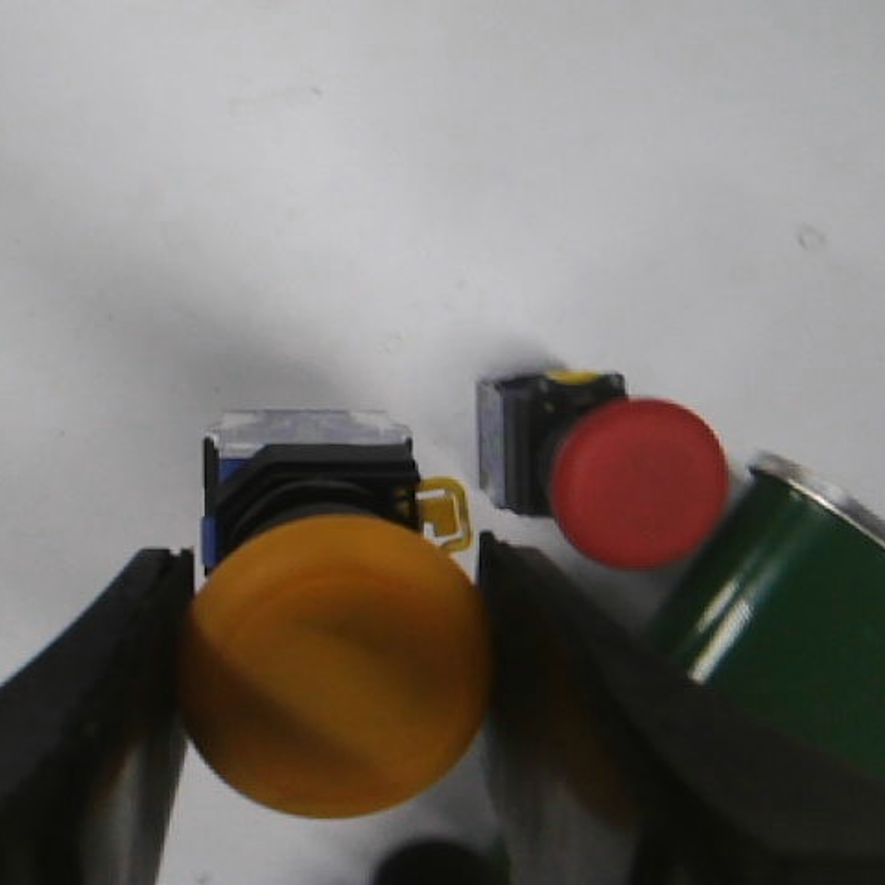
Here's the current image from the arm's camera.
Jaw opening for the yellow button @ 336,664?
[1] 5.6 cm
[2] 3.7 cm
2
Say the depth of the yellow button @ 336,664.
[1] 6.6 cm
[2] 10.4 cm
2
Is the red button @ 638,471's width bigger than 2 cm?
[1] Yes
[2] No
1
Give the 3D distance separating the red button @ 638,471 and the yellow button @ 336,664.
[1] 10.9 cm
[2] 15.7 cm
1
